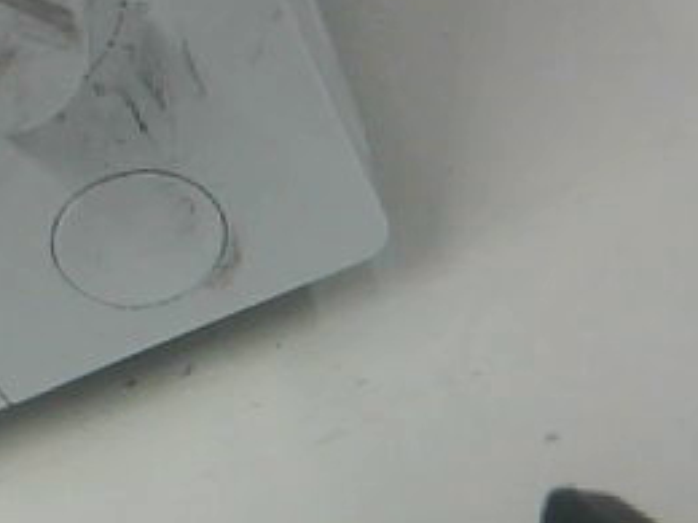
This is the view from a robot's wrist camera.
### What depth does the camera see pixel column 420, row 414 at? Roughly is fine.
The scene depth at pixel column 420, row 414 is 274 mm.

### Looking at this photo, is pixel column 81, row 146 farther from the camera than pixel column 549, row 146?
Nope

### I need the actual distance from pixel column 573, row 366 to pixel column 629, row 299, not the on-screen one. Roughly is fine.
The Euclidean distance from pixel column 573, row 366 to pixel column 629, row 299 measures 19 mm.

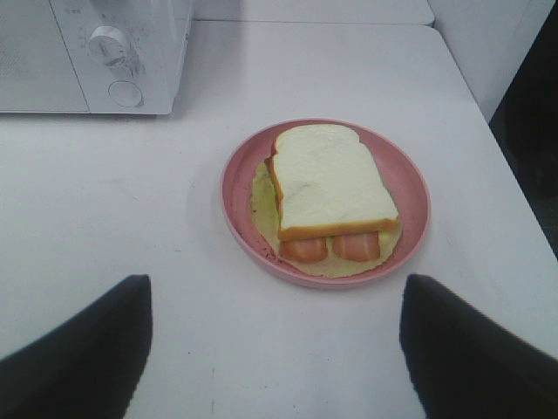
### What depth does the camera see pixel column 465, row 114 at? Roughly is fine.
The scene depth at pixel column 465, row 114 is 559 mm.

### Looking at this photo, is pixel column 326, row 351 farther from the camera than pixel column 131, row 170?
Nope

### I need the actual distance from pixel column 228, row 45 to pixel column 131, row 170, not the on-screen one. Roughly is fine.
The Euclidean distance from pixel column 228, row 45 to pixel column 131, row 170 measures 267 mm.

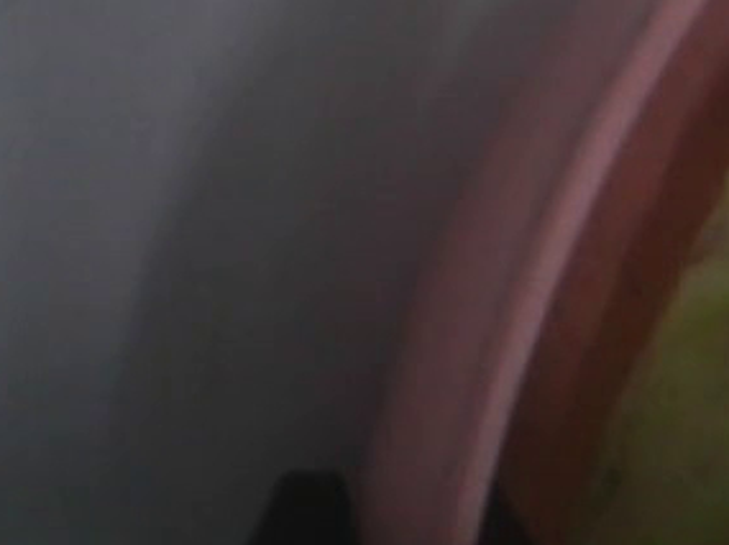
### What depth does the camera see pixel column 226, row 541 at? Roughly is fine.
The scene depth at pixel column 226, row 541 is 134 mm.

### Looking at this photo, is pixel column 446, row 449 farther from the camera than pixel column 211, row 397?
Nope

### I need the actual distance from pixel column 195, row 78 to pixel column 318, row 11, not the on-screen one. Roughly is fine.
The Euclidean distance from pixel column 195, row 78 to pixel column 318, row 11 measures 14 mm.

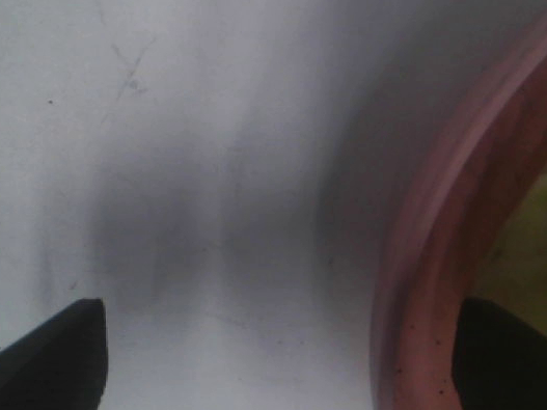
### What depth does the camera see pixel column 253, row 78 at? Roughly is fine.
The scene depth at pixel column 253, row 78 is 134 mm.

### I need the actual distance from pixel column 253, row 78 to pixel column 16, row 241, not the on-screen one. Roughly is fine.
The Euclidean distance from pixel column 253, row 78 to pixel column 16, row 241 measures 75 mm.

